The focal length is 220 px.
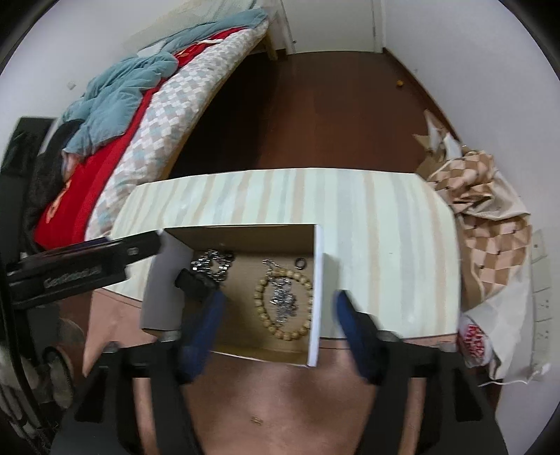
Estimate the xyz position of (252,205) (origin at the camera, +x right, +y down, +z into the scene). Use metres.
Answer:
(-0.036, -0.043, 0.293)

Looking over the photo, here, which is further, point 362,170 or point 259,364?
point 362,170

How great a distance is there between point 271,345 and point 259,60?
2.28 meters

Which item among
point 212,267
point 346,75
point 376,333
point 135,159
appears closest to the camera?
point 376,333

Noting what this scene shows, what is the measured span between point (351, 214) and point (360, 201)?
23 millimetres

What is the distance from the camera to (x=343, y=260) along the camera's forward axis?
23.6 cm

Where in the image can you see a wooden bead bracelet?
(280, 301)

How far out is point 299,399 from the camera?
18.3 centimetres

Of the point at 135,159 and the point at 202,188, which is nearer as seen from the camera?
the point at 202,188

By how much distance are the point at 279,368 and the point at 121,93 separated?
2.729 feet

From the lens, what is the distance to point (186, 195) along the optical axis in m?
0.33

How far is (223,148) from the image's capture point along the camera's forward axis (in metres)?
1.02

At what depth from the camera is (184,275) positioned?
21.6cm

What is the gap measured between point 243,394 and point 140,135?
61.6 cm

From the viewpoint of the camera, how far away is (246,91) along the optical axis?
4.166 feet

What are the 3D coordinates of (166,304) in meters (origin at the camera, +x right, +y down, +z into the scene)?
(-0.132, 0.079, 0.222)

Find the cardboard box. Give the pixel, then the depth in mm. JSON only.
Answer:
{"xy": [317, 297], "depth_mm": 159}

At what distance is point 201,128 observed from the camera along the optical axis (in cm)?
116.3

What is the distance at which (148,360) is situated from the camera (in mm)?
62
